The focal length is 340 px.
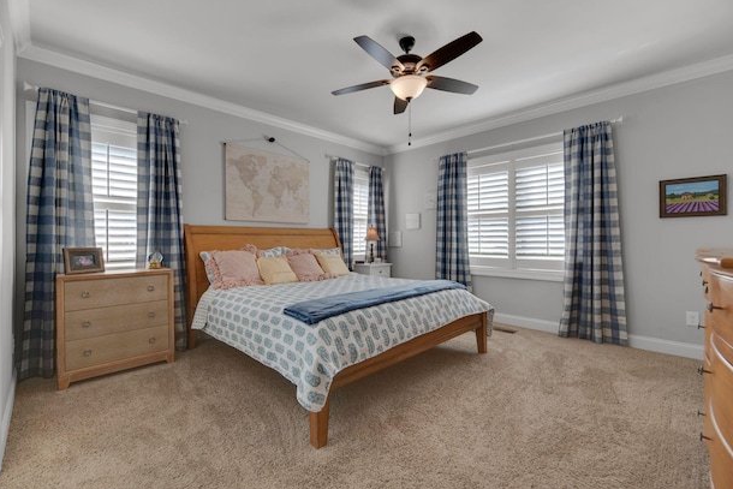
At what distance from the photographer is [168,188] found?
3402mm

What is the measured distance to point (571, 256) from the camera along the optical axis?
12.2ft

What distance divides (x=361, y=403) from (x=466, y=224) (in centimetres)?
308

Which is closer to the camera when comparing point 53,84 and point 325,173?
point 53,84

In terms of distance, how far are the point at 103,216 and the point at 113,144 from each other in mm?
676

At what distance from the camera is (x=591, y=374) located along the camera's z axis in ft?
9.12

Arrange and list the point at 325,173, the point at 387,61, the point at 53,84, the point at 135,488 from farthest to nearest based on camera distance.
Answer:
the point at 325,173 → the point at 53,84 → the point at 387,61 → the point at 135,488

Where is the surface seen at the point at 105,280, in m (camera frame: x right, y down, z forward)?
(-2.06, 0.28, 2.73)

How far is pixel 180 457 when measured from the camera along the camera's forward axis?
1.78 m

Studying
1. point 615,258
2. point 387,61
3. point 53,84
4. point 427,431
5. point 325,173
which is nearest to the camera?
point 427,431

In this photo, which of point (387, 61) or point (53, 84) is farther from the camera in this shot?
point (53, 84)

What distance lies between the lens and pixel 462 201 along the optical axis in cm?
469

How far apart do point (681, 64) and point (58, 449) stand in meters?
5.28

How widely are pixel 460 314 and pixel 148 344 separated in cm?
268

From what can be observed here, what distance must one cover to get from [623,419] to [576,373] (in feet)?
2.37

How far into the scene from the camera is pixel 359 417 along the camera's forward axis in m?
2.14

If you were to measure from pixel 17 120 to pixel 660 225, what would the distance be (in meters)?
5.68

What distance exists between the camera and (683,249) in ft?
10.5

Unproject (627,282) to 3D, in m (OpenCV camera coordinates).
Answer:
(2.66, 0.39, 3.50)

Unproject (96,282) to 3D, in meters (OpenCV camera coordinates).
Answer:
(-2.10, 0.30, 2.69)

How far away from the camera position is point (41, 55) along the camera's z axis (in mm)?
2789

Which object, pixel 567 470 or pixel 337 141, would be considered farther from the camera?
pixel 337 141

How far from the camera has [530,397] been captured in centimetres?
240
